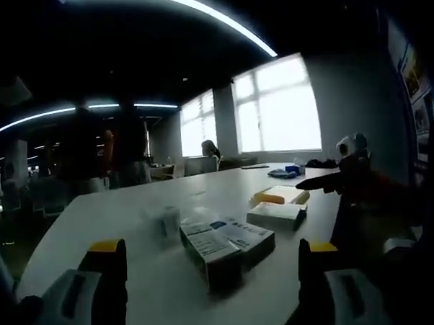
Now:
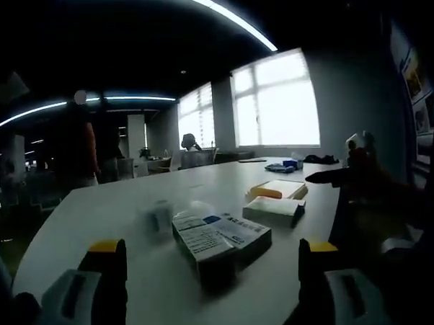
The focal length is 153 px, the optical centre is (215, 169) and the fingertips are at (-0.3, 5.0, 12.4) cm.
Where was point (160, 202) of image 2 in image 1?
[168, 209]
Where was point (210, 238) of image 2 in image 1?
[217, 241]
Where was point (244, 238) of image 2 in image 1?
[248, 242]
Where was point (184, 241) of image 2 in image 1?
[193, 244]
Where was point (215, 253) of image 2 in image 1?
[222, 255]
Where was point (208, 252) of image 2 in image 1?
[216, 254]
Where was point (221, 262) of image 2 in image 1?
[229, 263]
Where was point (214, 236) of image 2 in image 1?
[221, 239]
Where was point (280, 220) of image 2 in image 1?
[283, 224]
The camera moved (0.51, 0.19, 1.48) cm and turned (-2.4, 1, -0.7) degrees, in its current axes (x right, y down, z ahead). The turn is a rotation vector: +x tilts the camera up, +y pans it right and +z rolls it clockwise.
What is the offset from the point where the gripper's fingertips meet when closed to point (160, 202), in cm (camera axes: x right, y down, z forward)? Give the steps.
In image 1: (168, 209)
Lens distortion: small
With the camera's turn undone = (168, 209) rotated by (2.4, -1, 0.7) degrees = (165, 202)
Parallax in x = 165 - 160 = 5 px, too small to triangulate
Depth by eye ~ 29.7 cm
Right of the camera ~ -11.4 cm
Down from the camera ~ 6.8 cm
Offset = (right, down, depth) - fingertips = (-11.4, 6.8, 29.7) - (-0.3, 5.0, 12.4) = (-11.1, 1.8, 17.3) cm
Between the fingers? no
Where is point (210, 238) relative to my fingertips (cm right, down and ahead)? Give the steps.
In image 1: (217, 241)
Lens distortion: small
With the camera's turn undone = (217, 241) rotated by (2.4, -1, 0.7) degrees = (213, 233)
Parallax in y = 233 - 238 = -5 px, too small to triangulate
Depth by eye ~ 19.3 cm
Right of the camera ~ -0.7 cm
Down from the camera ~ 9.3 cm
Offset = (right, down, depth) - fingertips = (-0.7, 9.3, 19.3) - (-0.3, 5.0, 12.4) = (-0.4, 4.3, 6.9) cm
Between the fingers? no
